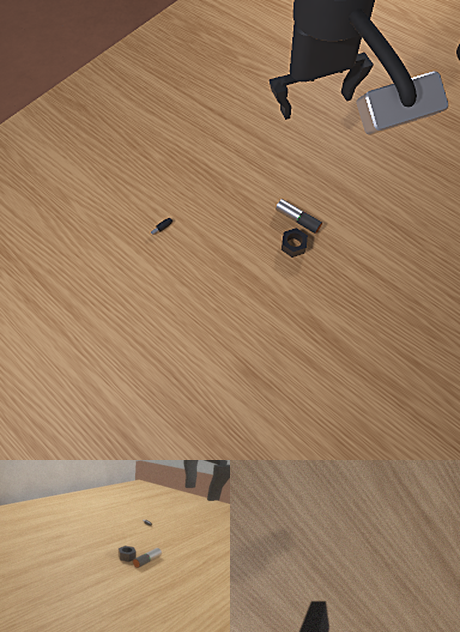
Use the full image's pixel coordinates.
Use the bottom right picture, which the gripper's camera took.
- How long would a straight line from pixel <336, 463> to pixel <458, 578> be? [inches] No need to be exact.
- 6 inches
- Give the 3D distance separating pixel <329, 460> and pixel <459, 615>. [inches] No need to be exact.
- 8 inches
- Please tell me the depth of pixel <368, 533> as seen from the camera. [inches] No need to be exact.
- 12 inches
